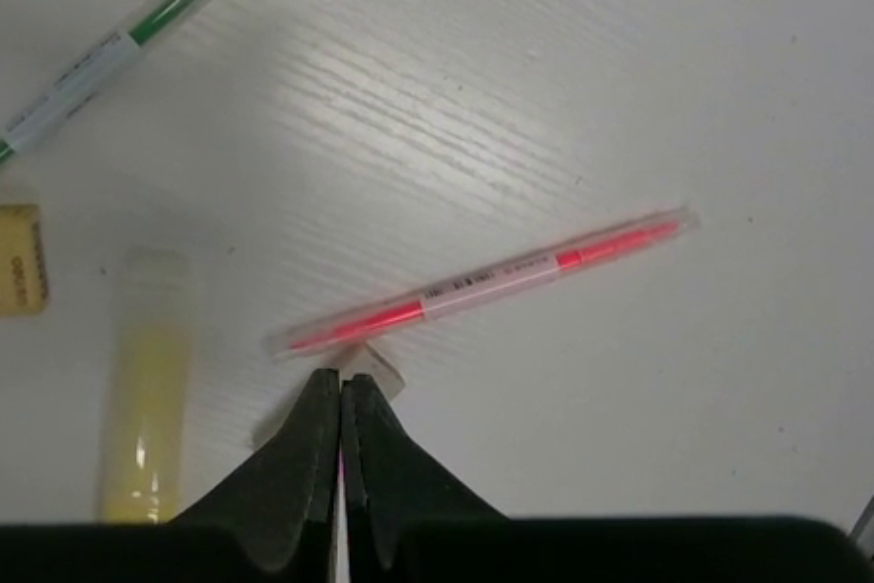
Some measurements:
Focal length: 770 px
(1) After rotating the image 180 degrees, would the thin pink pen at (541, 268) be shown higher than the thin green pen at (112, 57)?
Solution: Yes
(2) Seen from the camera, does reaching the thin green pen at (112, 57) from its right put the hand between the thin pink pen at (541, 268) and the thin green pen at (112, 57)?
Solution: Yes
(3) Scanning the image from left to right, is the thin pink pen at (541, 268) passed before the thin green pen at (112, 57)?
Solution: No
